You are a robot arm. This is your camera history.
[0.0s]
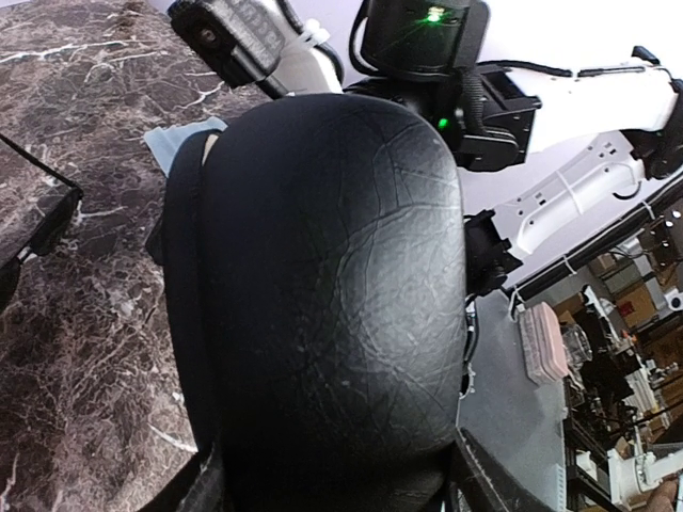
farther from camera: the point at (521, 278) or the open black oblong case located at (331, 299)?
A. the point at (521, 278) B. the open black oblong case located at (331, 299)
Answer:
A
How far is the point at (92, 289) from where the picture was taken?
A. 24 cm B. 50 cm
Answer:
A
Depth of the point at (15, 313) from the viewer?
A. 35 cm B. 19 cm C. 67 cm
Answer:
B
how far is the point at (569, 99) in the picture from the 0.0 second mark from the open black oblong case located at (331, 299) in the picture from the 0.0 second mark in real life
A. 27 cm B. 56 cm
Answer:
A
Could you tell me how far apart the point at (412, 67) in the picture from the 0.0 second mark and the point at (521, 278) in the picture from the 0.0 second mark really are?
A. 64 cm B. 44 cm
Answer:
A
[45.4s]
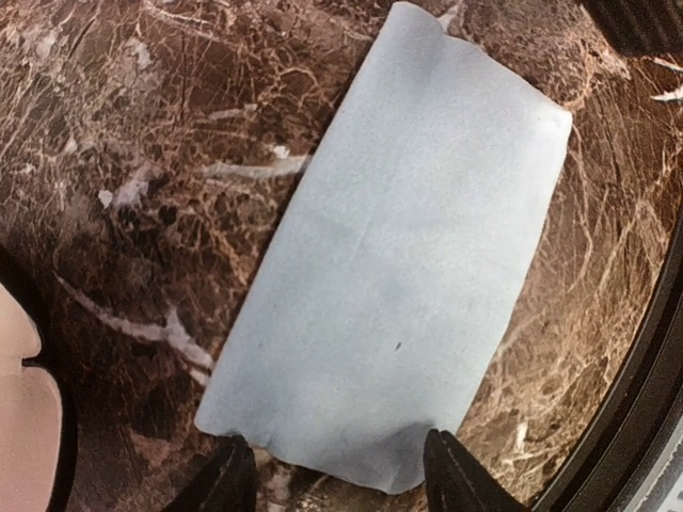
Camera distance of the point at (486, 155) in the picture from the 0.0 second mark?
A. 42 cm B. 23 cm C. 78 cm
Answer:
B
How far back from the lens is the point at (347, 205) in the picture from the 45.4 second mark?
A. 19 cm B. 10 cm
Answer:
B
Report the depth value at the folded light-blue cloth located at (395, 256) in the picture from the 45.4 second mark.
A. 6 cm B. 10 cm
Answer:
B
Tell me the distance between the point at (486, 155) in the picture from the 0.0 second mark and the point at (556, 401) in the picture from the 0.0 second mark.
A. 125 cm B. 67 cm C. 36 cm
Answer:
B
